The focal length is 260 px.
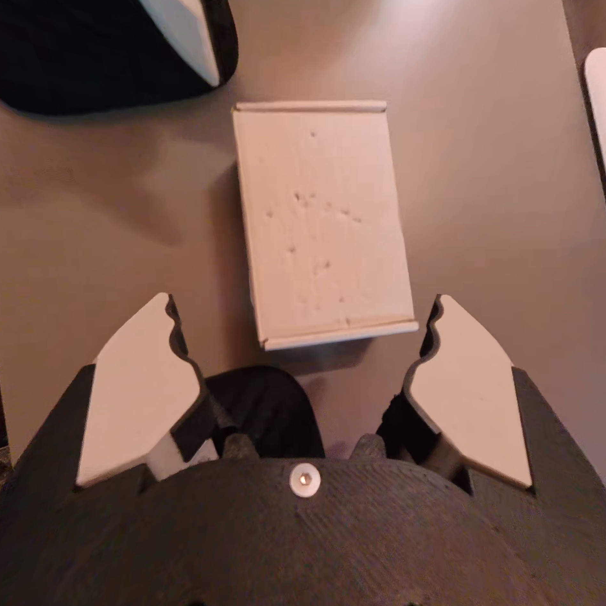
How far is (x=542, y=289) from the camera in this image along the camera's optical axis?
0.257 metres

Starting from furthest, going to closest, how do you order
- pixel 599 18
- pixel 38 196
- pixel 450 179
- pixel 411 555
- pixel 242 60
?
1. pixel 599 18
2. pixel 450 179
3. pixel 242 60
4. pixel 38 196
5. pixel 411 555

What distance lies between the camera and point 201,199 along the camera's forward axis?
207 mm

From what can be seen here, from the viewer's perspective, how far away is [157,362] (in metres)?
0.081

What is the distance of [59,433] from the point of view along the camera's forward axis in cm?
6.2

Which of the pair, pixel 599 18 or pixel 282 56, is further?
pixel 599 18

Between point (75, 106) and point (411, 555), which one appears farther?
point (75, 106)

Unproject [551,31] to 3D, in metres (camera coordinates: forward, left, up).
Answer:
(0.275, -0.269, 0.294)

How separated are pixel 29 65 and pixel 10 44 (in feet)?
0.052

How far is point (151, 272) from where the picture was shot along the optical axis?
0.199m

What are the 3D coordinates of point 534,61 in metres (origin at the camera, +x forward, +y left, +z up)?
(0.269, -0.245, 0.256)

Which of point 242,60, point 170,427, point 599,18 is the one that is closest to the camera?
point 170,427

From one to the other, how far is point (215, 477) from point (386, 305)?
14.6 cm

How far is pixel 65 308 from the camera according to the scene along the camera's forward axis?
0.616 feet

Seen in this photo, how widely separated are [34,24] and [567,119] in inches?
18.68

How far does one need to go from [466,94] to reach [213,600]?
374 millimetres

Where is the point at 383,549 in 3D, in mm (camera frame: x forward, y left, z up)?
(42, -13, -39)

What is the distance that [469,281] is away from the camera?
0.244 metres

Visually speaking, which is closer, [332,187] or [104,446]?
[104,446]

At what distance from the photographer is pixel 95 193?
0.194 metres

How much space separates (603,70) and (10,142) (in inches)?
22.28

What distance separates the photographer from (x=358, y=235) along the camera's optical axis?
0.171m
